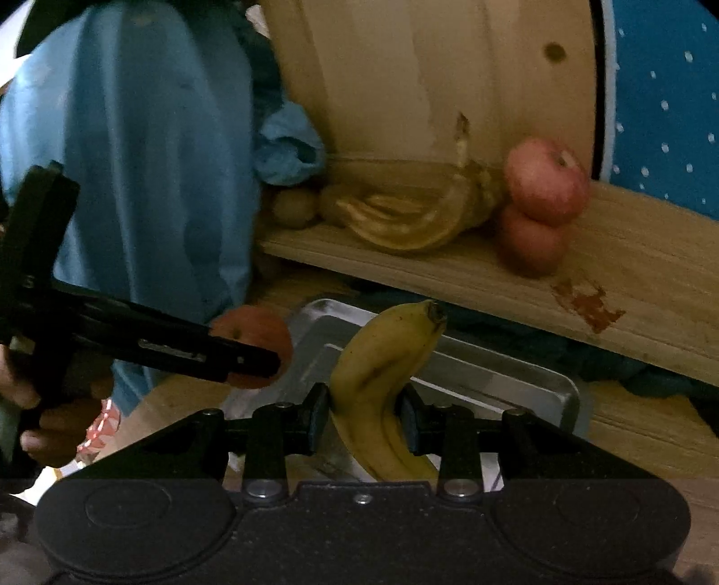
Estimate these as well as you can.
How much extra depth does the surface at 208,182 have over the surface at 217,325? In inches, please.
around 4.2 inches
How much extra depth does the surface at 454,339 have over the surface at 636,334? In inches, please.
around 3.8 inches
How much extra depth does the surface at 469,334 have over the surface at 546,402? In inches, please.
around 1.8 inches
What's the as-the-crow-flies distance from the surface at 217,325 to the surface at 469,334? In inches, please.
around 8.4 inches
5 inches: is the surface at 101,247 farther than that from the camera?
yes
